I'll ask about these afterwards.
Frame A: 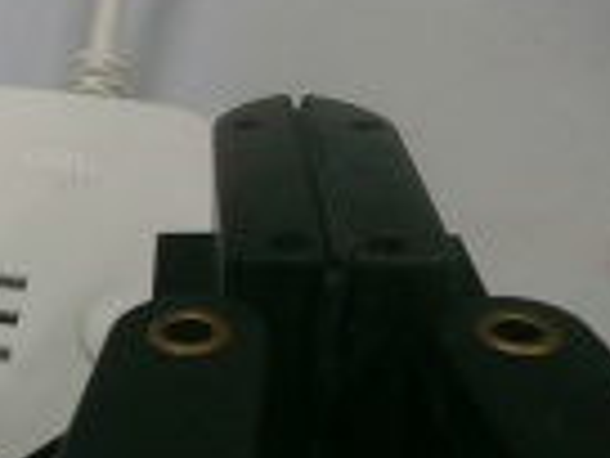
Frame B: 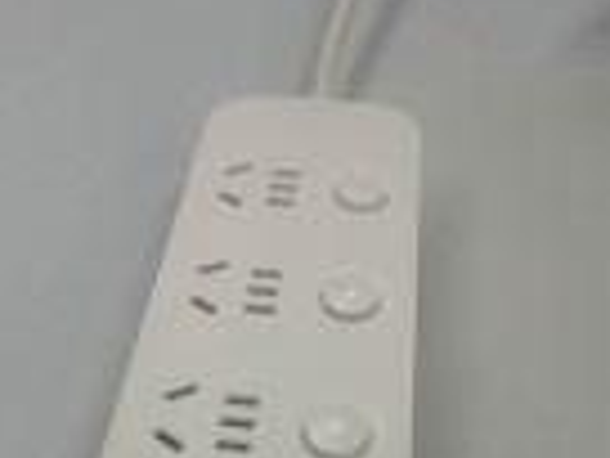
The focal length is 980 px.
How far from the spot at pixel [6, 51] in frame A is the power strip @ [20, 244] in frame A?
73 mm
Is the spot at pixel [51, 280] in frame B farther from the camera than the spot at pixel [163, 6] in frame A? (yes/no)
yes
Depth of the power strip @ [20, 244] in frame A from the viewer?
168 mm
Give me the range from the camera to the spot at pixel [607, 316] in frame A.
208 mm
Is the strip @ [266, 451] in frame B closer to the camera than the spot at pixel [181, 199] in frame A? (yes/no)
no
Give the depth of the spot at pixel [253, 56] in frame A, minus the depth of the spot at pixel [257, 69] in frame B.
-159 mm
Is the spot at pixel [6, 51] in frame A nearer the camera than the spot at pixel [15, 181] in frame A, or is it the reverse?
the spot at pixel [15, 181] in frame A
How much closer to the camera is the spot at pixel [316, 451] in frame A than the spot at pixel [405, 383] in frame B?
143 mm
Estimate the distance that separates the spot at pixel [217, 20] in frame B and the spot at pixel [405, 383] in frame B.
235 mm
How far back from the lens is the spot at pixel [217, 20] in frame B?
418 mm
